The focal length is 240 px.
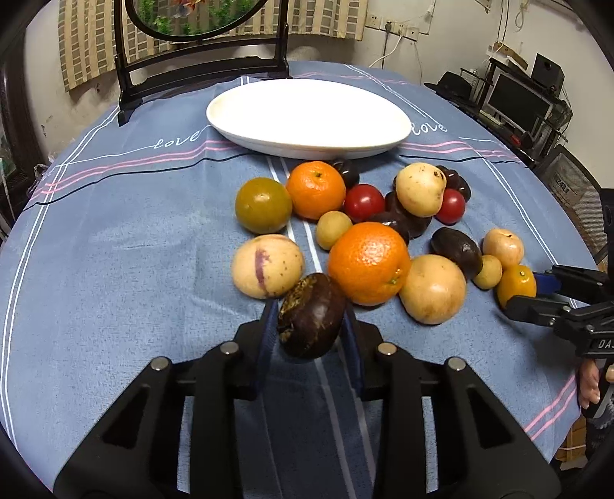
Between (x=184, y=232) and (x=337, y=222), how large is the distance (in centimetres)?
10.7

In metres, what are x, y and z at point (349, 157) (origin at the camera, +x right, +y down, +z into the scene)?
(0.039, -0.078, 0.202)

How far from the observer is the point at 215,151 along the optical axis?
0.215 meters

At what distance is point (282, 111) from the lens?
0.948 feet

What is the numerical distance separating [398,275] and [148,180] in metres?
0.223

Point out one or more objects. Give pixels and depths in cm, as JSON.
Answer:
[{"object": "pale speckled fruit", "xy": [267, 265], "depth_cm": 11.8}, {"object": "blue tablecloth", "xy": [115, 268], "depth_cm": 12.8}, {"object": "dark brown fruit", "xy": [311, 316], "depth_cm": 10.0}, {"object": "white dish", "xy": [307, 115], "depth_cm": 28.4}]

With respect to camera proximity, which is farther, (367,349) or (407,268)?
(407,268)

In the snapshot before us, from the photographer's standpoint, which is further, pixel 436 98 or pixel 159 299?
pixel 436 98

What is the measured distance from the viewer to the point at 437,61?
93.0 centimetres

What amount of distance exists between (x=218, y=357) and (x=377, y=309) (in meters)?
0.096

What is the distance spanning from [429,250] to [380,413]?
121 mm

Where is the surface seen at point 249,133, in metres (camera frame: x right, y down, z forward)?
(-0.064, -0.124, 0.241)

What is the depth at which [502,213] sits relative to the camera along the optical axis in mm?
200

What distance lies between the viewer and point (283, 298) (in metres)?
0.125

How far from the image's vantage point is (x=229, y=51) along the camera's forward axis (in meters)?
0.749

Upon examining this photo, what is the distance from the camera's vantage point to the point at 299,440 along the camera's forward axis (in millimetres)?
85

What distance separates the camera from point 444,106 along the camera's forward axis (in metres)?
0.417

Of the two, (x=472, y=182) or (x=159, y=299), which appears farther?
(x=472, y=182)
